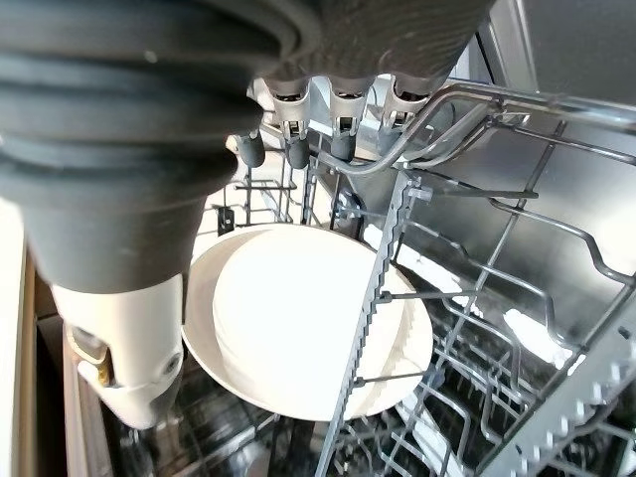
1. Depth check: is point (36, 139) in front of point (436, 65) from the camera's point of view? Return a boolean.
true
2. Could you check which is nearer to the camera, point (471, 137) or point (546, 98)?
point (546, 98)
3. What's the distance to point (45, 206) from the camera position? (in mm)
49 mm
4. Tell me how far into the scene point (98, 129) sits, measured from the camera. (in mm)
45 mm
